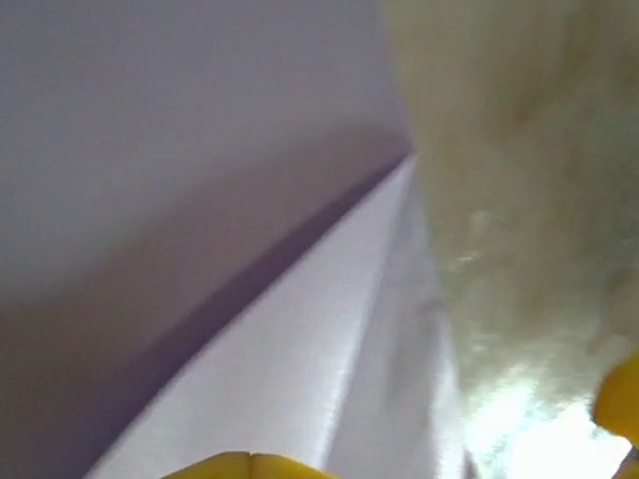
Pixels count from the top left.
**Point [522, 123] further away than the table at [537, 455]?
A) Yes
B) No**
B

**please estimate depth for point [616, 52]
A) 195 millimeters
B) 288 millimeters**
A

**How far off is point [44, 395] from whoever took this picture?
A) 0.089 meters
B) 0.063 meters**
A

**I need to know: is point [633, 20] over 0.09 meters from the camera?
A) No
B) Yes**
B

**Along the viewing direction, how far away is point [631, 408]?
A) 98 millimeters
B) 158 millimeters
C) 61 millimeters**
B

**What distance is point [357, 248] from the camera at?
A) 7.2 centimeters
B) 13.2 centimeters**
B

